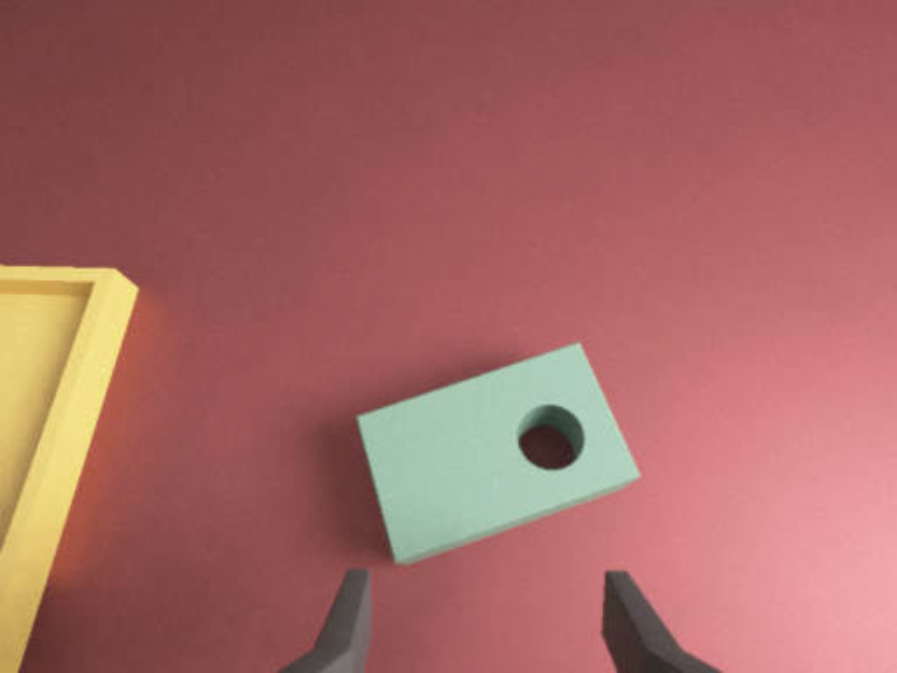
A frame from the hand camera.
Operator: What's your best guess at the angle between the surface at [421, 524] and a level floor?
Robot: roughly 0°
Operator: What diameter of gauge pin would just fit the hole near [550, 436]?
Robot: roughly 0.7 in
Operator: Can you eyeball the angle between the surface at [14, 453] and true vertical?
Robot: roughly 90°
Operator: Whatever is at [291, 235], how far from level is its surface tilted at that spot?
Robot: roughly 0°
